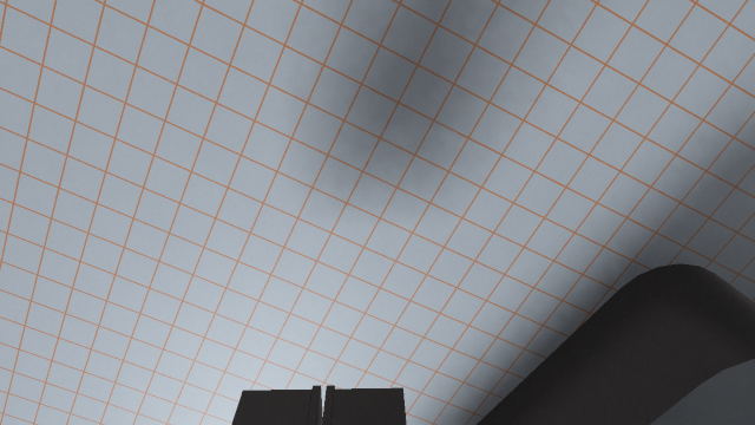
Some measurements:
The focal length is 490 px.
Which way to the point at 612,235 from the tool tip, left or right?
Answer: right
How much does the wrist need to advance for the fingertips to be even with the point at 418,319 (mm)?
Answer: 32
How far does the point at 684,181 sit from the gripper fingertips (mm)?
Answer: 98
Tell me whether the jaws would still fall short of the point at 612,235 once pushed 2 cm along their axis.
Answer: Yes.
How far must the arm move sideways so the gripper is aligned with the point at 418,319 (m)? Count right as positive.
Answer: 0.023
